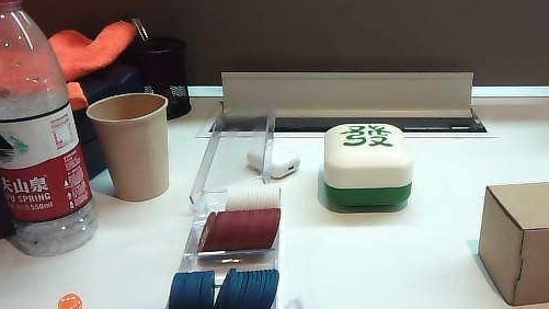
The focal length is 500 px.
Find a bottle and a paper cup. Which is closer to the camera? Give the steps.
Bottle: at (31, 128), depth ~ 38.3 cm
Paper cup: at (128, 121), depth ~ 46.5 cm
Compare the depths: 38.3 < 46.5
Closer: bottle
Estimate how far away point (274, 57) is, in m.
0.746
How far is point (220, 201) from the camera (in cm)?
45.5
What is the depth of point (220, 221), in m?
0.410
